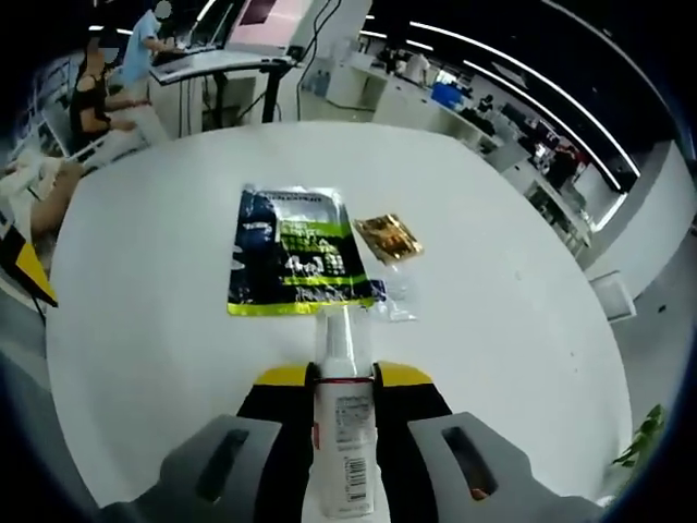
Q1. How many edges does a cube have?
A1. A cube has twelve edges.

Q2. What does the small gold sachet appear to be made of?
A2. Shiny metallic foil

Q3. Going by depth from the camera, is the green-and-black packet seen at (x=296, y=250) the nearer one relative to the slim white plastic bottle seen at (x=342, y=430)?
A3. No

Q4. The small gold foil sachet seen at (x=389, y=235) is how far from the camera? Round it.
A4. 26cm

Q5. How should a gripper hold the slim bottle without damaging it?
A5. Grip it gently but firmly around the middle of its body, keeping pressure off the cap.

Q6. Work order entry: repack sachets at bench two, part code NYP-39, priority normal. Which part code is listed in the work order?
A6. NYP-39

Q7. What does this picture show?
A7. A gripper holds a white bottle over a white table with a few shiny packets on it, in a busy office-like room.

